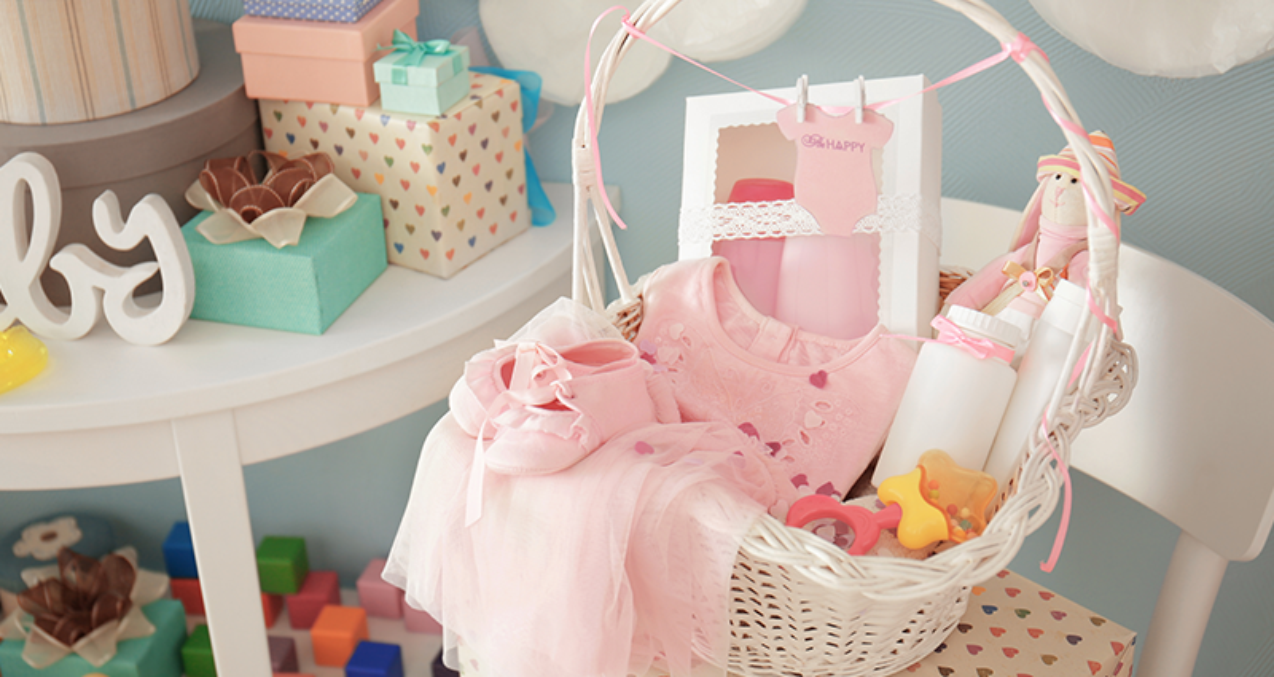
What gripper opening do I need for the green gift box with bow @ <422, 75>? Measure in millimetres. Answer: Somewhere near 54 mm.
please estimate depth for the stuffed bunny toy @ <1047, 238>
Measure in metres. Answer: Around 0.891 m.
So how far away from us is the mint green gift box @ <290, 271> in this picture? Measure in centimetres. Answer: It's 96.0 cm away.
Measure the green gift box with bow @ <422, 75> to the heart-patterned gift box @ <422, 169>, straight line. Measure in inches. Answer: That's roughly 2.8 in.
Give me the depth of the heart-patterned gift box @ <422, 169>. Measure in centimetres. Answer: The heart-patterned gift box @ <422, 169> sits about 101.3 cm away.
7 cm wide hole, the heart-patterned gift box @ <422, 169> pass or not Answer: No
